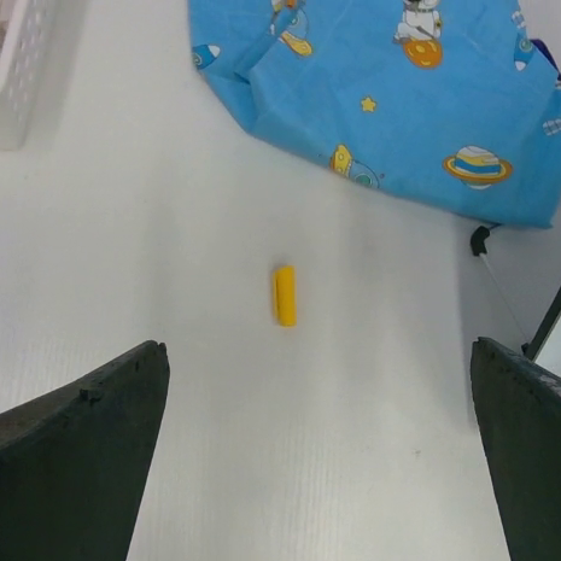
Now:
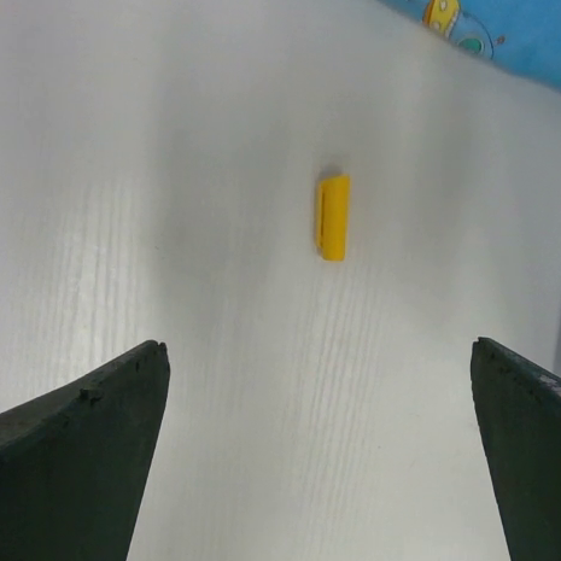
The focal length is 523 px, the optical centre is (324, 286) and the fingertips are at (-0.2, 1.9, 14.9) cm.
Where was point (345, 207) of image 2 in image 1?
[293, 288]
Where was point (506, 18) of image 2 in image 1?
[382, 162]
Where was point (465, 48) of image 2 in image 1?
[360, 182]
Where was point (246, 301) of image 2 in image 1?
[224, 361]
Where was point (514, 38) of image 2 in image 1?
[390, 173]
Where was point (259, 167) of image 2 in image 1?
[228, 265]
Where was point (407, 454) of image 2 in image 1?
[365, 482]
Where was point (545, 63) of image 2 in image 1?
[414, 187]
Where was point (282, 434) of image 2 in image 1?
[260, 470]
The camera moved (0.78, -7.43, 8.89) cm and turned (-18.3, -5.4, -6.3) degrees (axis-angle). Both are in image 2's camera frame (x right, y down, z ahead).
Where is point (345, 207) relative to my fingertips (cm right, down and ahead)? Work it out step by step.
Same point in image 1: (293, 288)
Lens distortion: small
With the camera's turn undone = (293, 288) rotated by (18.3, 5.4, 6.3) degrees = (352, 115)
Disparity in y = 115 - 207 = -92 px
Pixels from centre = 115 - 286 = -171 px
Depth = (focal length * move down - pixels from centre * move ahead) / disparity = (523 * (-7.43) - (-171) * 8.89) / (-92) = (-3885.89 - (-1520.19)) / (-92) = -2365.7 / (-92) = 25.7 cm
Right of the camera = (x - centre x) * depth / focal length = (345 - 324) * 25.7 / 523 = 1.0 cm
Down from the camera = (y - centre y) * depth / focal length = (207 - 286) * 25.7 / 523 = -3.9 cm
Offset = (right, down, depth) - fingertips = (1.0, -3.9, 25.7) - (-0.2, 1.9, 14.9) = (1.2, -5.8, 10.8) cm
If I closed now, would that point be between the fingertips? no
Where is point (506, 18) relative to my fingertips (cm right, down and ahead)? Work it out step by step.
Same point in image 1: (382, 162)
Lens distortion: small
With the camera's turn undone = (382, 162) rotated by (18.3, 5.4, 6.3) degrees = (471, -28)
Disparity in y = -28 - 18 = -46 px
Pixels from centre = -28 - 286 = -314 px
Depth = (focal length * move down - pixels from centre * move ahead) / disparity = (523 * (-7.43) - (-314) * 8.89) / (-46) = (-3885.89 - (-2791.46)) / (-46) = -1094.43 / (-46) = 23.8 cm
Right of the camera ≈ 8.4 cm
Down from the camera ≈ -12.3 cm
Offset = (right, down, depth) - fingertips = (8.4, -12.3, 23.8) - (-0.2, 1.9, 14.9) = (8.6, -14.2, 8.9) cm
If I closed now, would that point be between the fingertips? no
